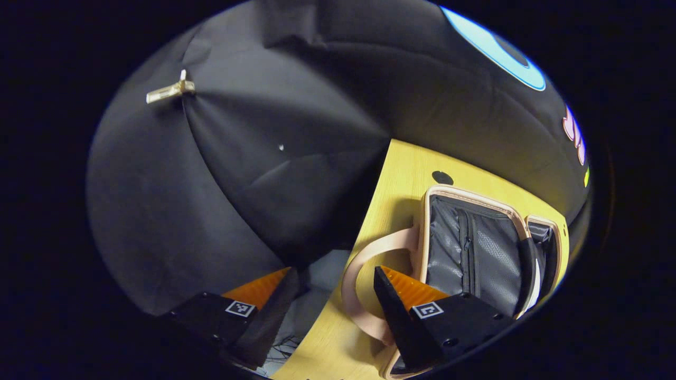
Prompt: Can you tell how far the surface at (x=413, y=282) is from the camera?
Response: Around 103 millimetres.

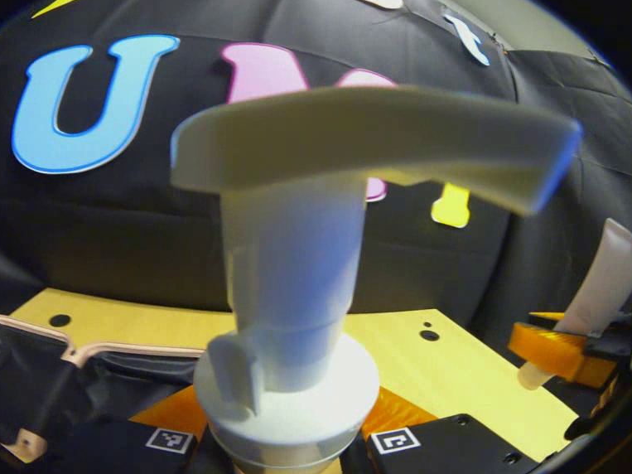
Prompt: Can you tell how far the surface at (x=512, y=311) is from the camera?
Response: Around 661 millimetres.

